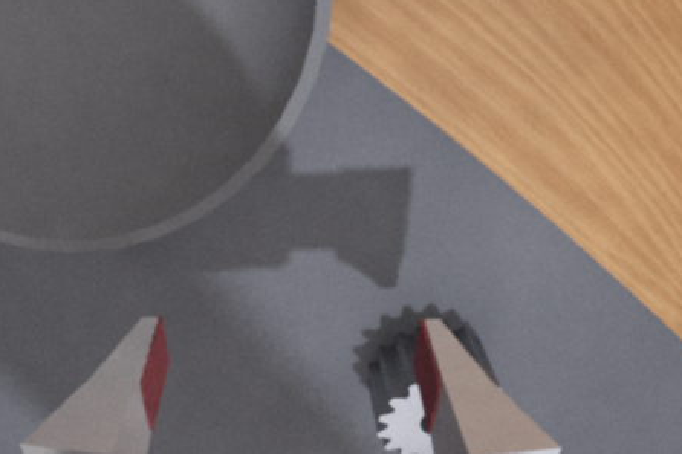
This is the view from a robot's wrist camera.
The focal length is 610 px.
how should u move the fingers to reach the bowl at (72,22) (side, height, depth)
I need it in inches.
left: 1.9 in; up: 3.1 in; forward: 0.6 in
